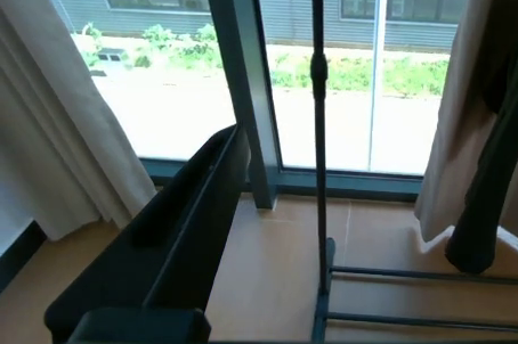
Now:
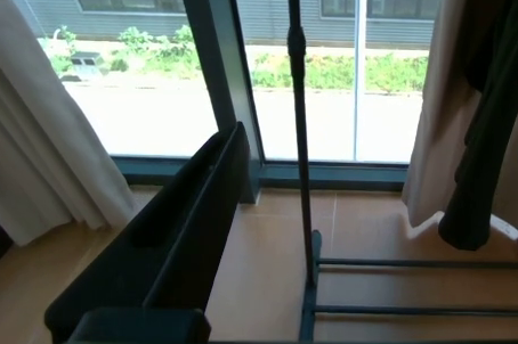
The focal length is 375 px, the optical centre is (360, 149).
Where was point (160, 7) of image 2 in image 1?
[184, 6]
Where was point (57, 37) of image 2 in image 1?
[85, 33]
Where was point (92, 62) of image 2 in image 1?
[118, 58]
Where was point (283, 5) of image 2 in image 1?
[305, 10]
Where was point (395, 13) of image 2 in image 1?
[414, 16]
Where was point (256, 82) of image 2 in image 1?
[274, 82]
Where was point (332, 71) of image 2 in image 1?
[350, 72]
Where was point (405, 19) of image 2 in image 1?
[425, 28]
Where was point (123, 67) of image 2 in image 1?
[147, 64]
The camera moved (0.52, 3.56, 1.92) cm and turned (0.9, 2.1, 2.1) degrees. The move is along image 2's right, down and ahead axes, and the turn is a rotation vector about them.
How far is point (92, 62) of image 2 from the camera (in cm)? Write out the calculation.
Match in image 1: (118, 58)
Lens distortion: small
Without the rotation = (118, 58) rotated by (-0.9, -2.1, -2.1) degrees = (96, 71)
Parallax in y = 71 - 62 = 9 px, too small to triangulate
Estimated depth ≈ 125.8 cm
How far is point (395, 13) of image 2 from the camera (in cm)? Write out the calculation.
Match in image 1: (414, 16)
Lens distortion: small
Without the rotation = (414, 16) rotated by (-0.9, -2.1, -2.1) degrees = (395, 22)
Parallax in y = 22 - 13 = 9 px, too small to triangulate
Estimated depth ≈ 115.2 cm
